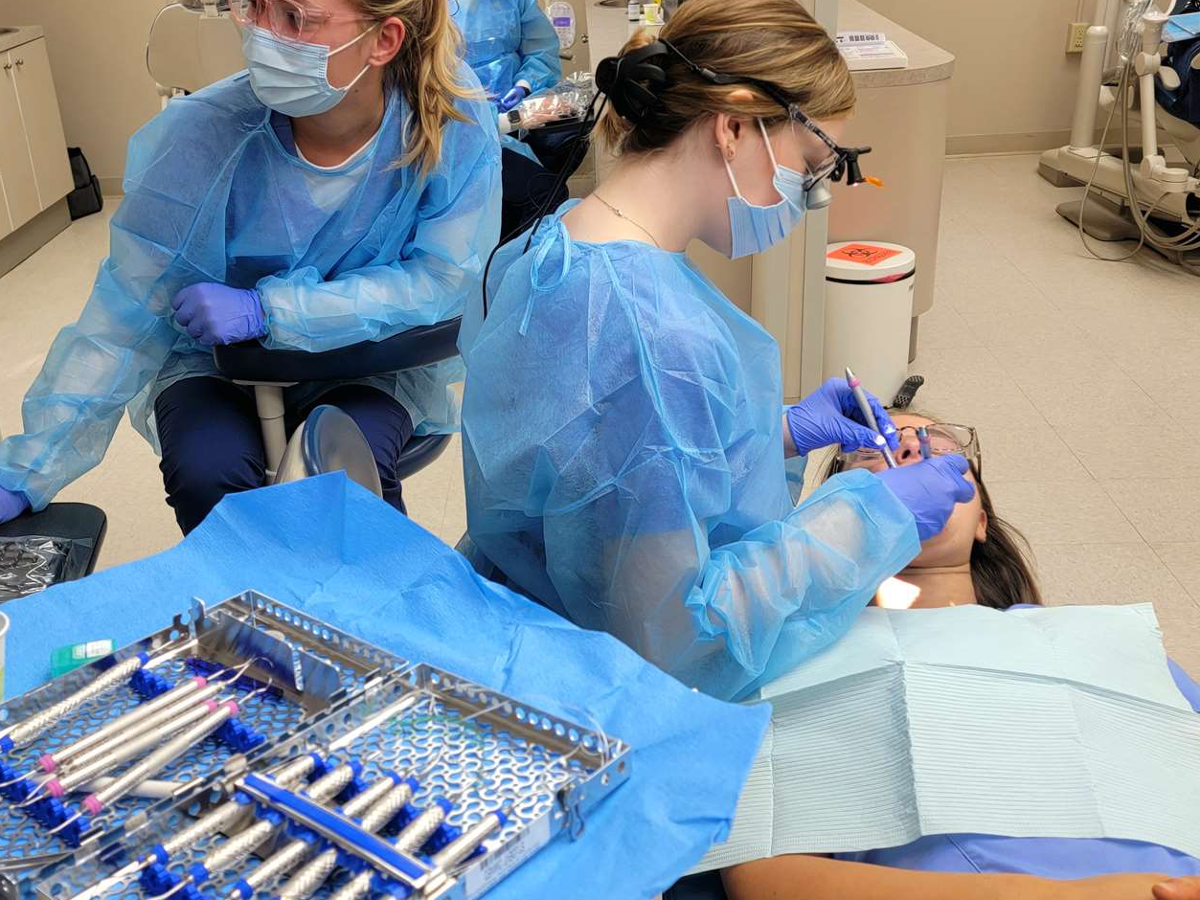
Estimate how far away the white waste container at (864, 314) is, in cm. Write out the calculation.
Endpoints: (894, 244), (886, 405)
Real span ≈ 39.4 cm
Span in pixels = √((894 - 886)² + (405 - 244)²) = 161 px
Focal length ≈ 1290 px
Depth = focal length · real span / span in pixels = 1290 · 39.4 / 161 = 315.7 cm
